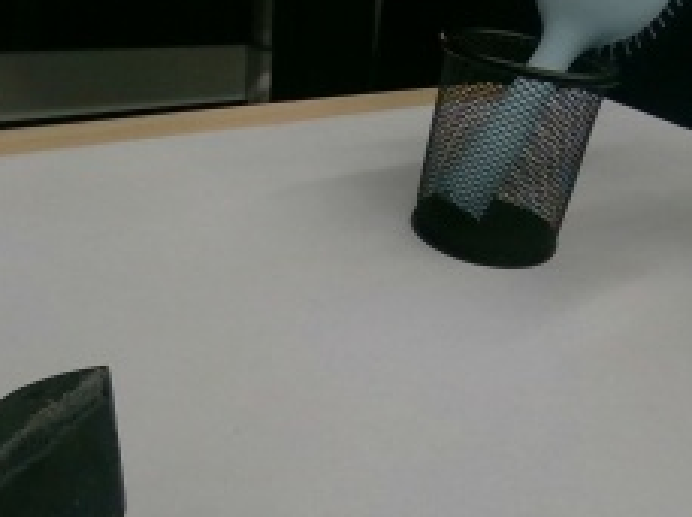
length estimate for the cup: 126 mm
